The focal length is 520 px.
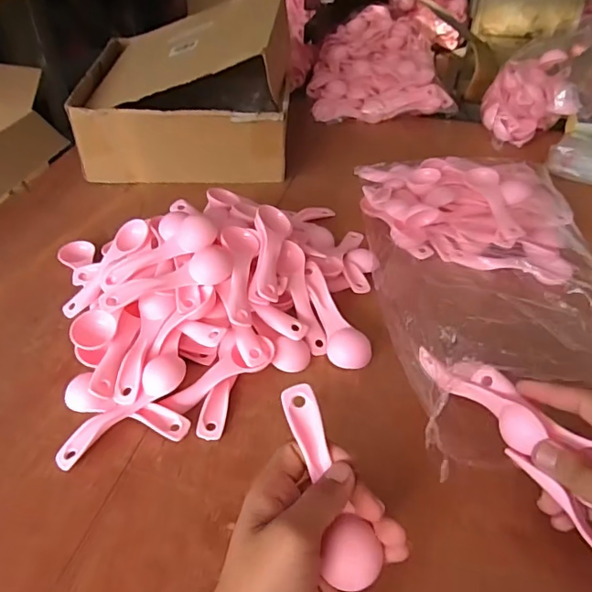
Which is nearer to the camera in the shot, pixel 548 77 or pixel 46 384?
pixel 46 384

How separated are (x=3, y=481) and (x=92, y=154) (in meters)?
0.422

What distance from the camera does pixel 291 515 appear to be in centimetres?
25.4

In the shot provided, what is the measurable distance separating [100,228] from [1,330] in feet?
0.566

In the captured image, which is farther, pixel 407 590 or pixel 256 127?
pixel 256 127

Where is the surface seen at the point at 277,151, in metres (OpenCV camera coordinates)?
(-0.023, -0.180, 0.653)

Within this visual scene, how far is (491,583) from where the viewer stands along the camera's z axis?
0.315 meters

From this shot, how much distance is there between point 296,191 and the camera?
667mm

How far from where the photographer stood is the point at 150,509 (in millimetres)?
342

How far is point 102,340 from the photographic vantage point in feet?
1.364

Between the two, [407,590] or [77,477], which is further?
[77,477]

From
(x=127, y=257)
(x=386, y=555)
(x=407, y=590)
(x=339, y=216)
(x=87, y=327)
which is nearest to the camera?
(x=386, y=555)

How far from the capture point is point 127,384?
1.312 ft

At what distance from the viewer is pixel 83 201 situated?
2.098ft

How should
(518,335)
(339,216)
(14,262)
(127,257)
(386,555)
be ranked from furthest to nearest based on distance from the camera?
(339,216) → (14,262) → (127,257) → (518,335) → (386,555)

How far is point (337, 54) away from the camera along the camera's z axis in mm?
931

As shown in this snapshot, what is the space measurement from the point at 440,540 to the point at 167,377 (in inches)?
8.69

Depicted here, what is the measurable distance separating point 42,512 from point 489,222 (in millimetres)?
478

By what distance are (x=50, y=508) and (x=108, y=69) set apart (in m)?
0.612

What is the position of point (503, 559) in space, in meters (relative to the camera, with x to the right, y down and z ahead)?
(0.128, 0.162, 0.324)

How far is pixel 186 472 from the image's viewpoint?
36.3 centimetres

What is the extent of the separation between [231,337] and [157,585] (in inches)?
7.54

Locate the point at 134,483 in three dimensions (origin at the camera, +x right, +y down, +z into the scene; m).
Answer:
(-0.112, 0.130, 0.357)
